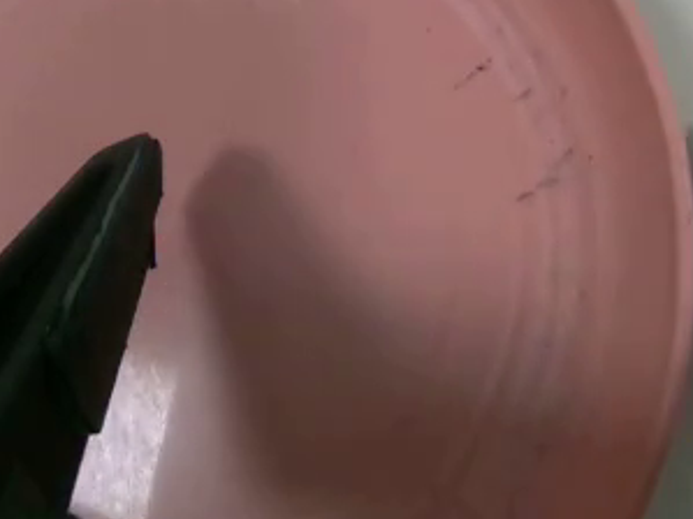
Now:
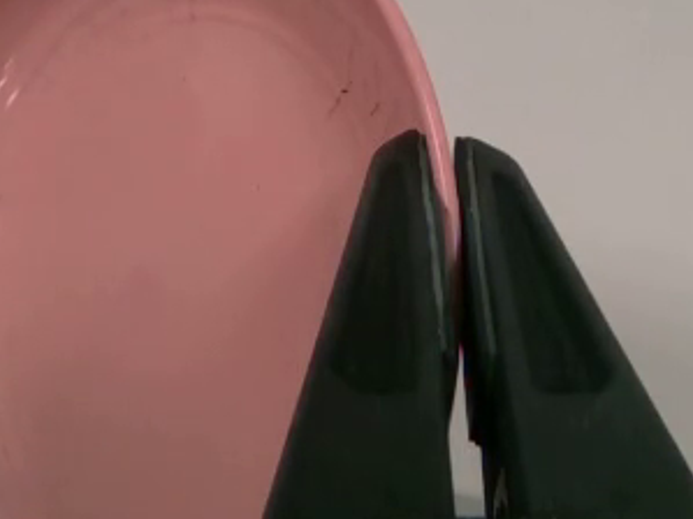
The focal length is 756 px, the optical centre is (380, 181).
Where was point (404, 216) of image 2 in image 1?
on the gripper
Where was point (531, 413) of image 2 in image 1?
on the gripper
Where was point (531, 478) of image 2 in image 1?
on the gripper
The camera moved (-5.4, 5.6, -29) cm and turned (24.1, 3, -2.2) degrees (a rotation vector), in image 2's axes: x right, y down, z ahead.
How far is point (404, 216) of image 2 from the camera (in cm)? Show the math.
Match in image 1: it moves with the camera, so can't triangulate
Estimated depth ≈ 9.9 cm
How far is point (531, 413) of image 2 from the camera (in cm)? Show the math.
Match in image 1: it moves with the camera, so can't triangulate
Estimated depth ≈ 7.6 cm
